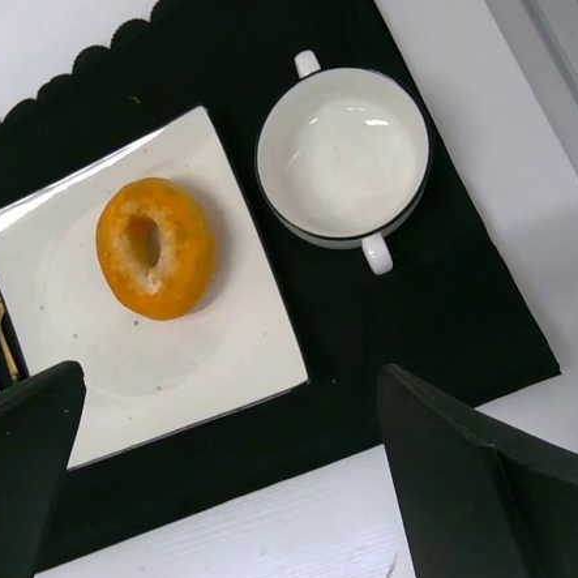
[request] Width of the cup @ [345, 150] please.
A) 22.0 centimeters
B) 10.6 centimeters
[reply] B) 10.6 centimeters
